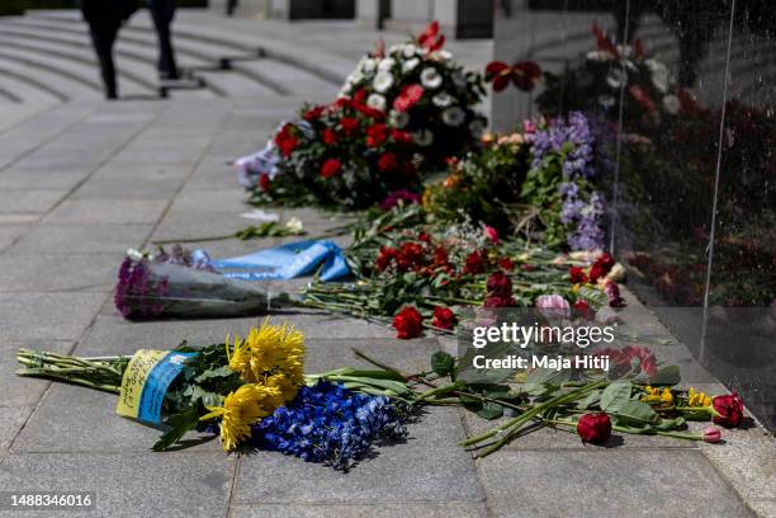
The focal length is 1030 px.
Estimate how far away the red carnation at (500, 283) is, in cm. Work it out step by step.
Edges: (486, 284), (512, 284)
Actual size ≈ 10.8 cm
Apparent size = 512 - 486 = 26 px
Distance = focal length * actual size / apparent size = 1030 * 10.8 / 26 = 427.8 cm
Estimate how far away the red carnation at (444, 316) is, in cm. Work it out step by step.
Edges: (432, 320), (457, 320)
Actual size ≈ 10.5 cm
Apparent size = 457 - 432 = 25 px
Distance = focal length * actual size / apparent size = 1030 * 10.5 / 25 = 432.6 cm
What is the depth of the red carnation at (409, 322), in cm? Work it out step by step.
Edges: (407, 305), (407, 339)
Actual size ≈ 13.8 cm
Apparent size = 339 - 305 = 34 px
Distance = focal length * actual size / apparent size = 1030 * 13.8 / 34 = 418.1 cm
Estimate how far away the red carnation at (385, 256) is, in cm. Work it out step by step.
Edges: (391, 246), (380, 271)
Actual size ≈ 13.1 cm
Apparent size = sqrt((391 - 380)^2 + (271 - 246)^2) = 27 px
Distance = focal length * actual size / apparent size = 1030 * 13.1 / 27 = 499.7 cm
